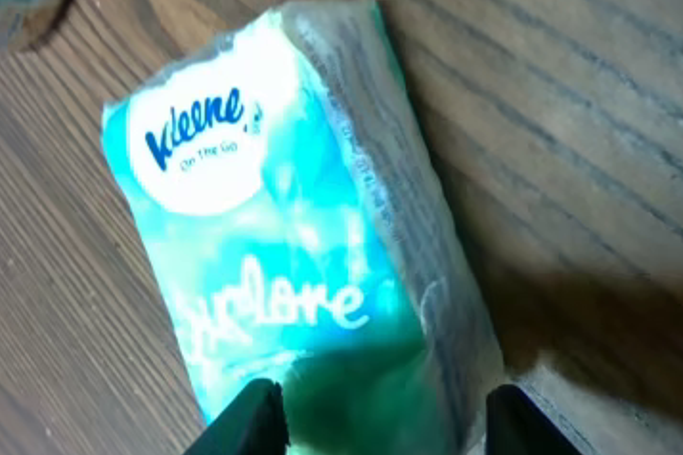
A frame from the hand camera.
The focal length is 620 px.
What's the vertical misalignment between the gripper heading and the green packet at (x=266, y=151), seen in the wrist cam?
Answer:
39 millimeters up
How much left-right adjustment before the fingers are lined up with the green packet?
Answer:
19 millimeters to the left
